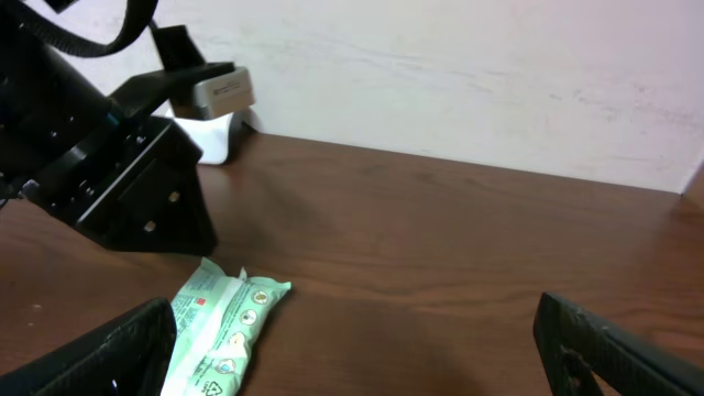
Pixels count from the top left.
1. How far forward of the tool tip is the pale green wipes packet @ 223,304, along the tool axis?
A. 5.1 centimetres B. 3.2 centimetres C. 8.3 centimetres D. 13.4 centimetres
D
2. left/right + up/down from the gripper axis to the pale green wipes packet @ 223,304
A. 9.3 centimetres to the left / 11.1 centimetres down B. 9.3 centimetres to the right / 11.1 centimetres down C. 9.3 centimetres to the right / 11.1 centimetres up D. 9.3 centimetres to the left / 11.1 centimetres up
A
